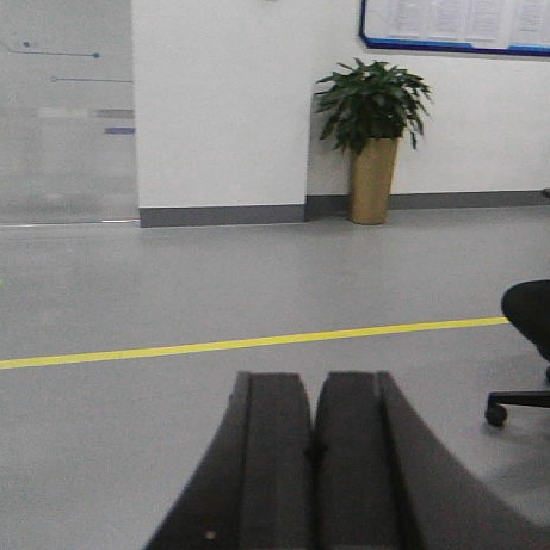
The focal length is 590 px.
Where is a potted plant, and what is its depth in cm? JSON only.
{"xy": [374, 102], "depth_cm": 329.2}
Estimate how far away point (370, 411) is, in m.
0.104
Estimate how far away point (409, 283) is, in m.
2.710
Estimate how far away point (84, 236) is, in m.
3.093
